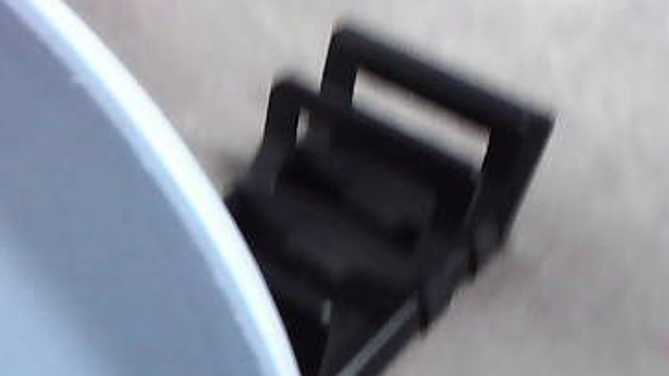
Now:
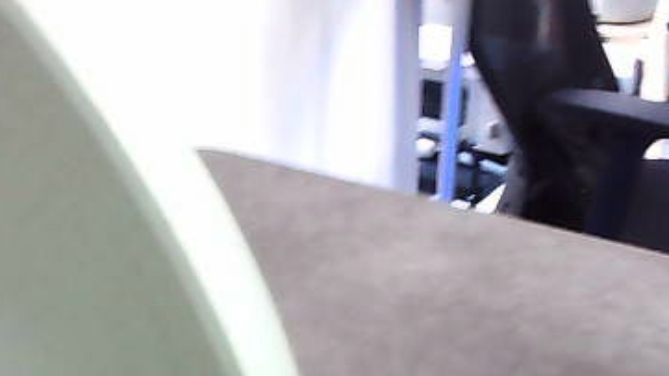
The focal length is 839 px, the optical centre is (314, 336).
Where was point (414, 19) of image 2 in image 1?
out of view
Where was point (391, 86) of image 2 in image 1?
out of view
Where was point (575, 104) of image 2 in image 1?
out of view
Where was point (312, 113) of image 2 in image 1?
out of view
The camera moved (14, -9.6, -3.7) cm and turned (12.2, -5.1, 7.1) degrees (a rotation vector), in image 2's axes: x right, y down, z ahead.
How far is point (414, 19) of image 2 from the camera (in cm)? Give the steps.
In image 1: out of view, so can't triangulate
Estimated depth ~ 134.2 cm
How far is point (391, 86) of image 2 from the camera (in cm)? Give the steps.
In image 1: out of view, so can't triangulate
Estimated depth ~ 133.8 cm
